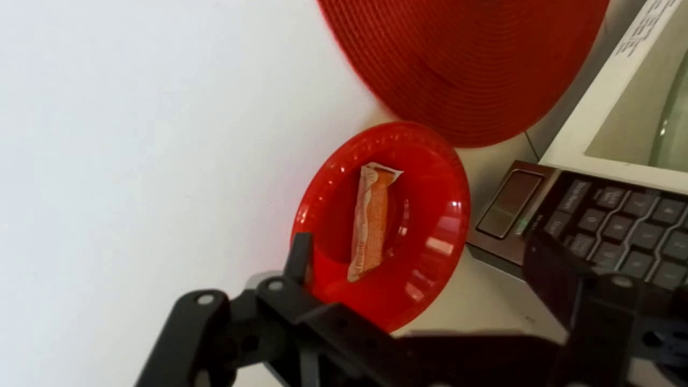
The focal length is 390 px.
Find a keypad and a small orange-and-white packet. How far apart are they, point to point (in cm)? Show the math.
Keypad: pixel (618, 215), depth ≈ 26.6 cm
Small orange-and-white packet: pixel (371, 226), depth ≈ 28.7 cm
Gap in the image plane ≈ 16.5 cm
Depth gap = 28.7 − 26.6 = 2.1 cm
Straight-line distance = √(gap in the image plane² + depth gap²) = √(16.5² + 2.1²) = 16.6 cm
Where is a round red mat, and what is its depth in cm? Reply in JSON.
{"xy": [473, 58], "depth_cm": 31.4}
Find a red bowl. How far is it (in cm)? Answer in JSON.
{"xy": [424, 230], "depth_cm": 30.3}
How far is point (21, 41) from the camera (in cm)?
17.1
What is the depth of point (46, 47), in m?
0.176
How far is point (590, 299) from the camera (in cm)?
10.1
